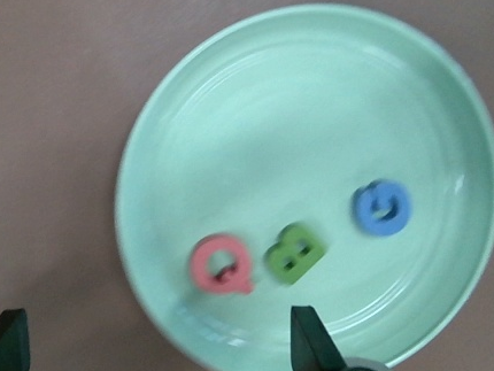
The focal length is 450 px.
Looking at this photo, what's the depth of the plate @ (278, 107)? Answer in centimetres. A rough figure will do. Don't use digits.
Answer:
twenty-four centimetres
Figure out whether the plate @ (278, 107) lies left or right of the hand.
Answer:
right
